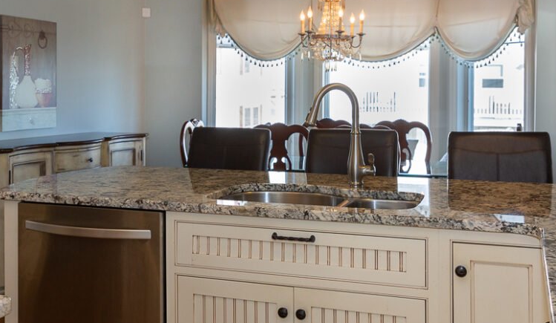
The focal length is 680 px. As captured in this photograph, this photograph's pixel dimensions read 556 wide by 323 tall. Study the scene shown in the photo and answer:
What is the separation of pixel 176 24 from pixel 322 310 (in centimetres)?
473

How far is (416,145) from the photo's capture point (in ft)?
21.2

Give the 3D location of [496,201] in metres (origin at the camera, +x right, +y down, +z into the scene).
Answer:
(0.69, 0.13, 2.17)

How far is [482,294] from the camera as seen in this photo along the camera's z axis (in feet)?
6.16

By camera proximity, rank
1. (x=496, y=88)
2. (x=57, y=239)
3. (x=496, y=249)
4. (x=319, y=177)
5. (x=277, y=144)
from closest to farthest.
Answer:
(x=496, y=249) → (x=57, y=239) → (x=319, y=177) → (x=277, y=144) → (x=496, y=88)

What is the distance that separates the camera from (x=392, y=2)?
20.8ft

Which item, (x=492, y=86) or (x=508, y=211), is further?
(x=492, y=86)

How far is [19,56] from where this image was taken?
4.77 m

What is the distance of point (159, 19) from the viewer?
6.36 meters

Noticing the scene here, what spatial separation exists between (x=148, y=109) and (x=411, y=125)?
248 centimetres

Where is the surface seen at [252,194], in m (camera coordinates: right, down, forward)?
(-0.10, 0.12, 2.61)

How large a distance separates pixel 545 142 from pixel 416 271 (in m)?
1.27

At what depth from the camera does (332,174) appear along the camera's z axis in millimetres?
3052

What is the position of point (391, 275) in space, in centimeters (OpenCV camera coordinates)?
(32, 32, 197)

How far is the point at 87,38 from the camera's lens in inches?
219

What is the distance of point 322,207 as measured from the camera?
2.08 meters

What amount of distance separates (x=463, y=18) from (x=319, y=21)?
129cm

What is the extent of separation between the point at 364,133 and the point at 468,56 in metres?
3.23

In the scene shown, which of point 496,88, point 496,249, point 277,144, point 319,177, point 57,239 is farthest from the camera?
point 496,88

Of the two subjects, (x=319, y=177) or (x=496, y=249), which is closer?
(x=496, y=249)

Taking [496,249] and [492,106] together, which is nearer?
[496,249]

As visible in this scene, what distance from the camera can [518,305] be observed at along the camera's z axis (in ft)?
6.04

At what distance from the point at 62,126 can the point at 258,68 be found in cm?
211
